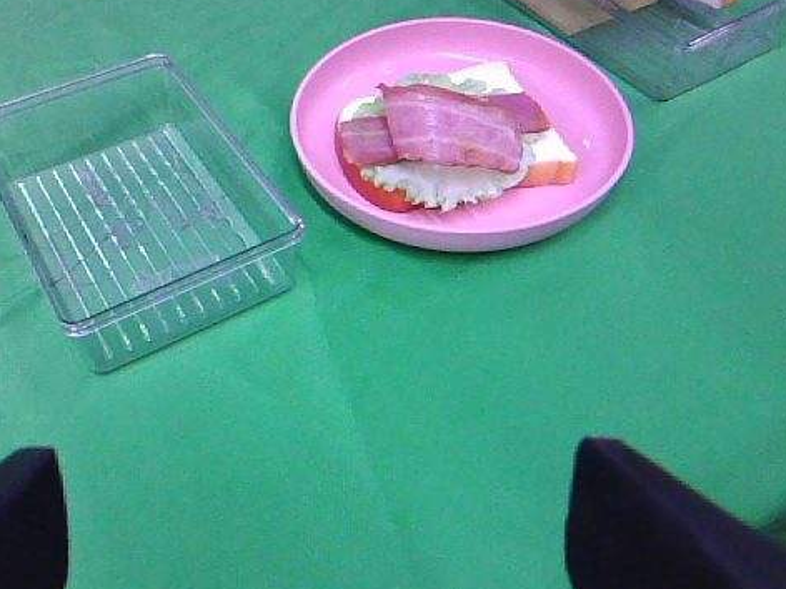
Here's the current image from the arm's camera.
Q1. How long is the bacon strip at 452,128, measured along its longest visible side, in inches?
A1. 3.2 in

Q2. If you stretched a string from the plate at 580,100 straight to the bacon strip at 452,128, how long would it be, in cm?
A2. 12.3 cm

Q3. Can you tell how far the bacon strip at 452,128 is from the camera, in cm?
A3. 47.1 cm

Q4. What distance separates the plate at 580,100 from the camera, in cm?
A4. 54.2 cm

